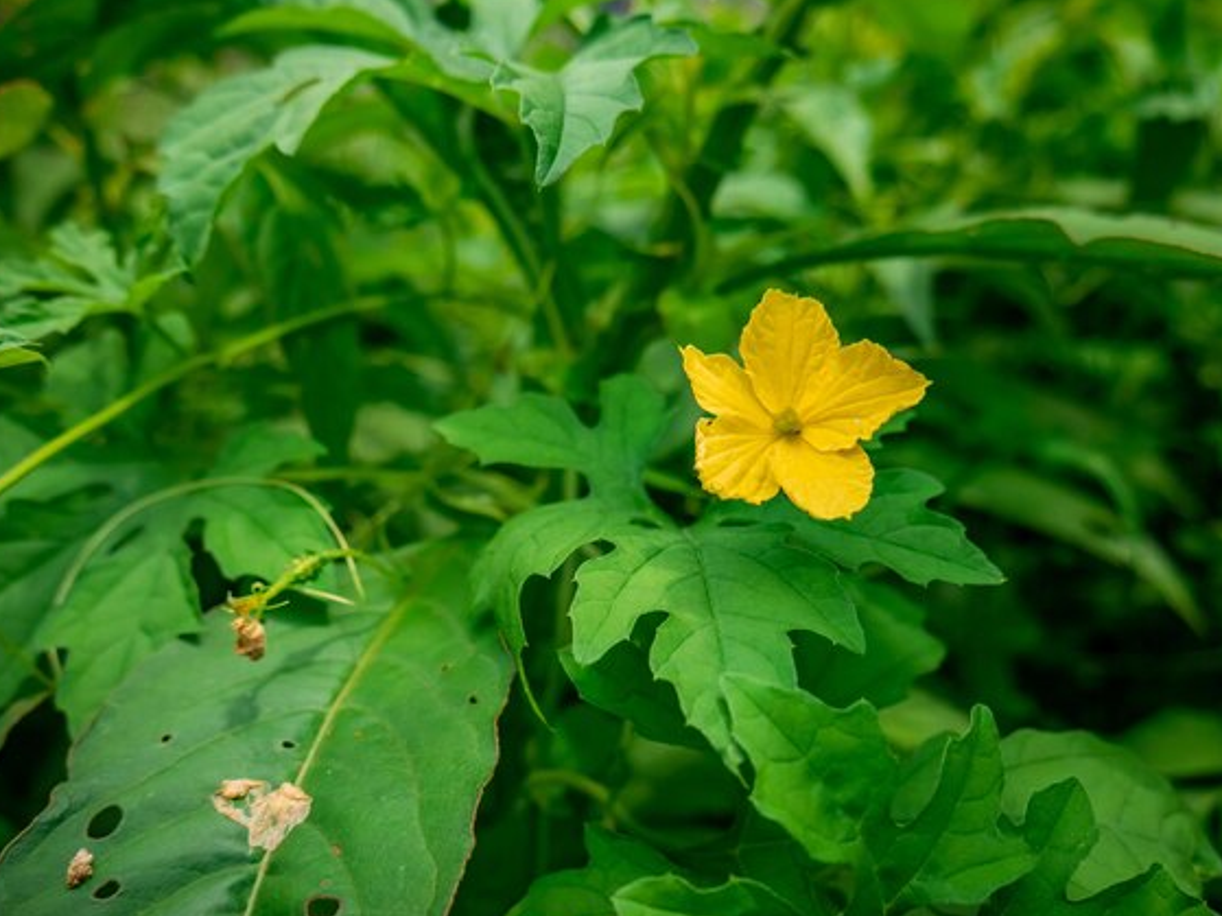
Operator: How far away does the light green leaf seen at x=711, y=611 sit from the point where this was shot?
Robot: I'd estimate 22.5 cm.
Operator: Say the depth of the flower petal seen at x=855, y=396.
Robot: Looks like 23.9 cm.
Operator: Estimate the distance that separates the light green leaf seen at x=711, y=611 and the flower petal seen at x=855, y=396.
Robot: Best guess: 4.0 cm.
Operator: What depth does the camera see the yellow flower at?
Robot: Somewhere near 24.1 cm.
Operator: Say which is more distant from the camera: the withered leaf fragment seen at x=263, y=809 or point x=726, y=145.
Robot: Point x=726, y=145 sits farther back.
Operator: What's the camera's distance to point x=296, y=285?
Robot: That's 32.3 cm.
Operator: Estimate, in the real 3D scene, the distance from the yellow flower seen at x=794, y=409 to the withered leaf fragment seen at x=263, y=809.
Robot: It comes to 9.7 cm.
